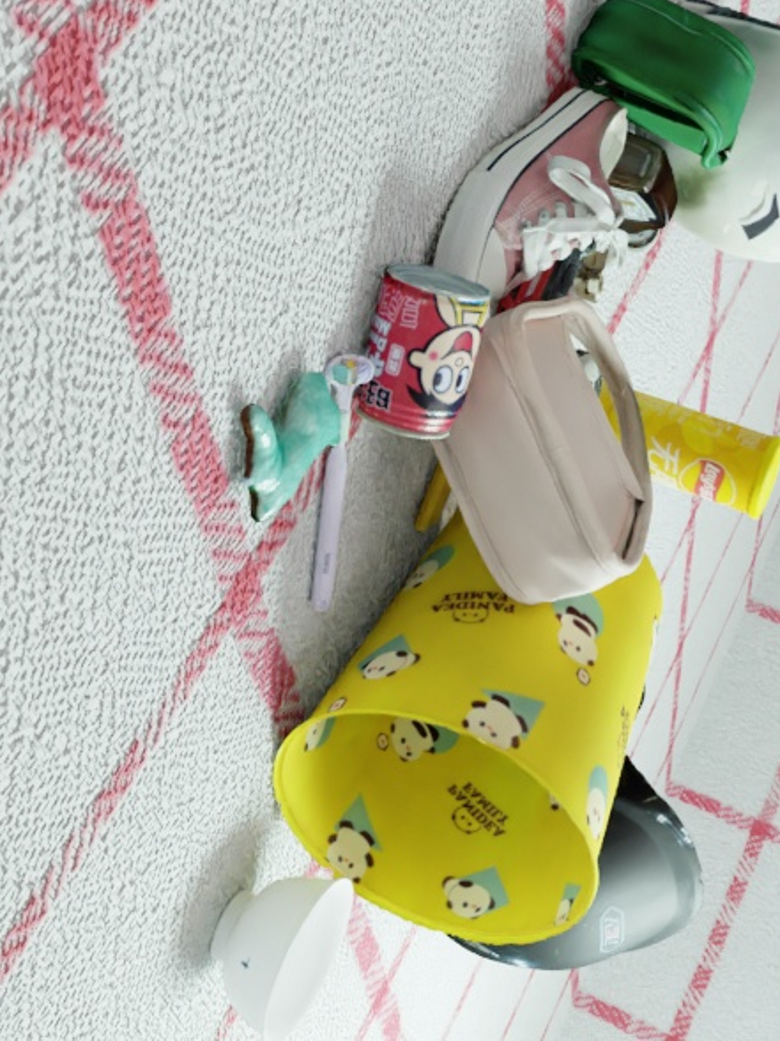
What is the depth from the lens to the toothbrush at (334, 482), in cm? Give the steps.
Edges: (359, 355), (311, 605)
Actual size across the line of sight ≈ 15.7 cm
Size in pixels = √((359 − 311)² + (605 − 355)²) = 255 px
Focal length ≈ 1620 px
Depth = focal length × actual size / size in pixels = 1620 × 15.7 / 255 = 99.7 cm
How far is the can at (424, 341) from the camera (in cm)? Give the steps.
Edges: (442, 271), (395, 431)
Actual size across the line of sight ≈ 10.2 cm
Size in pixels = √((442 − 395)² + (431 − 271)²) = 167 px
Depth = focal length × actual size / size in pixels = 1620 × 10.2 / 167 = 98.9 cm
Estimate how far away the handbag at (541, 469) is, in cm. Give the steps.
Edges: (538, 300), (538, 605)
Actual size across the line of sight ≈ 21.2 cm
Size in pixels = 605 − 300 = 305 px
Depth = focal length × actual size / size in pixels = 1620 × 21.2 / 305 = 112.6 cm
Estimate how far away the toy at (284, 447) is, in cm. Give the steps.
Edges: (327, 380), (239, 482)
Actual size across the line of sight ≈ 7.5 cm
Size in pixels = √((327 − 239)² + (482 − 380)²) = 135 px
Depth = focal length × actual size / size in pixels = 1620 × 7.5 / 135 = 90.0 cm
